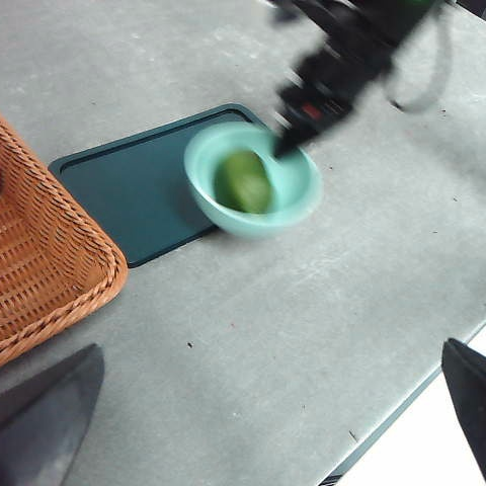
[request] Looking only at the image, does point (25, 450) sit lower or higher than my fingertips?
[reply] Lower.
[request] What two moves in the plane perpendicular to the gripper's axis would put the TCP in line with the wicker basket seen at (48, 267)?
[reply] Left by 204 millimetres, down by 94 millimetres.
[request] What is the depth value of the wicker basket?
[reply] Approx. 414 millimetres.
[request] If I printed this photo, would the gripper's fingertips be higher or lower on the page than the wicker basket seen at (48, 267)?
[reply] Lower.
